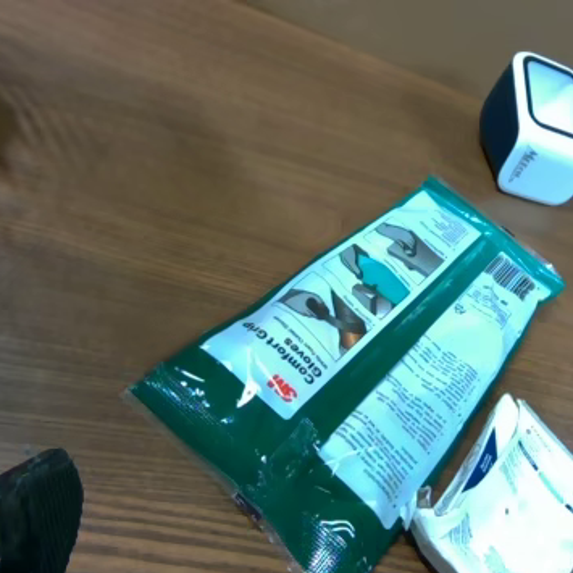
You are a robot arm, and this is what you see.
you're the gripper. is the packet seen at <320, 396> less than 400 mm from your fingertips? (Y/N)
Y
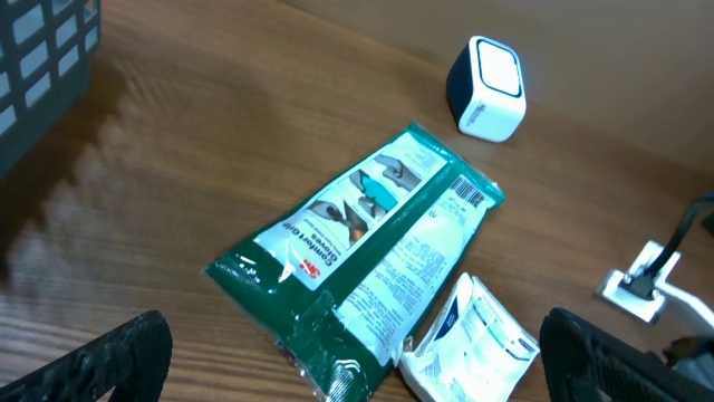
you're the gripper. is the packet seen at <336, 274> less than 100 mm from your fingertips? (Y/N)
N
